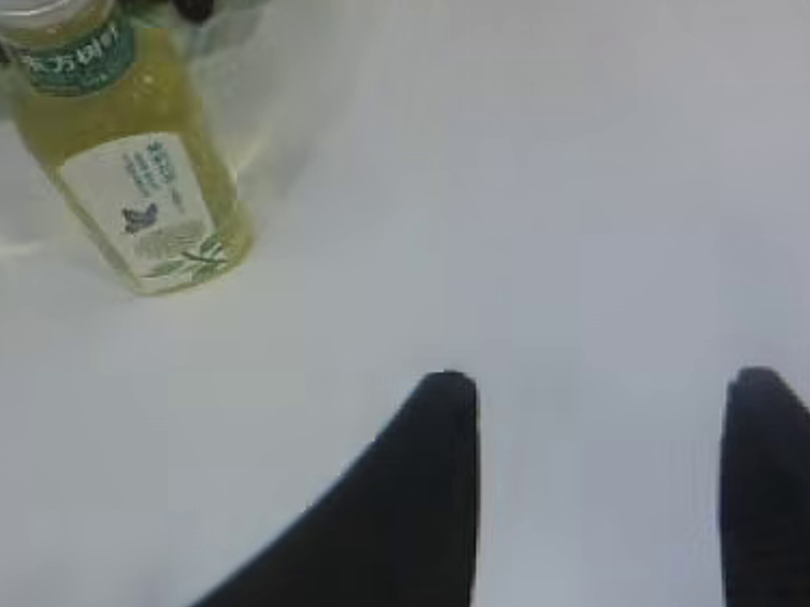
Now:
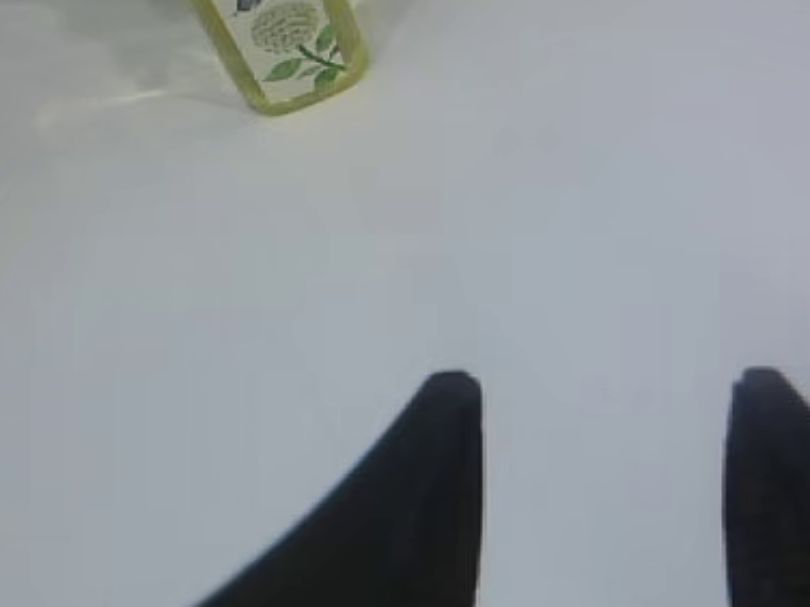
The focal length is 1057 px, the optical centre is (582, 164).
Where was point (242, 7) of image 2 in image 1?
[130, 230]
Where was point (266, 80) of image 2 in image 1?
[145, 276]
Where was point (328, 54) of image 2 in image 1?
[211, 254]
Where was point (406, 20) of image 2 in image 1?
[294, 195]
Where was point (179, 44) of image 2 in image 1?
[55, 190]
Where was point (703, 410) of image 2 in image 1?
out of view
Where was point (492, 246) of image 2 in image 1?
hidden
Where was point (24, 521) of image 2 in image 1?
out of view
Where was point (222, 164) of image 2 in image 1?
[95, 349]
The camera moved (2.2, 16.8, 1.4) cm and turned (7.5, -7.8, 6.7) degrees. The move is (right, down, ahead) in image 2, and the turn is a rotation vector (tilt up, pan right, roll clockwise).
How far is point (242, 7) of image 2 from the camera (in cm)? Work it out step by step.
Match in image 1: (130, 230)
Lens distortion: small
With the camera's turn undone = (130, 230) rotated by (-7.5, 7.8, -6.7) degrees = (303, 407)
Shift in y = 407 - 7 = 400 px
Pixels from centre = 407 - 164 = 243 px
Depth = (focal length × move down - pixels from centre × move ahead) / shift = (1057 × 16.8 - 243 × 1.4) / 400 = (17757.6 - 340.2) / 400 = 17417.4 / 400 = 43.5 cm
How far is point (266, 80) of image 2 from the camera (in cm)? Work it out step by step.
Match in image 1: (145, 276)
Lens distortion: small
With the camera's turn undone = (145, 276) rotated by (-7.5, 7.8, -6.7) degrees = (320, 452)
Shift in y = 452 - 80 = 372 px
Pixels from centre = 452 - 164 = 288 px
Depth = (focal length × move down - pixels from centre × move ahead) / shift = (1057 × 16.8 - 288 × 1.4) / 372 = (17757.6 - 403.2) / 372 = 17354.4 / 372 = 46.7 cm
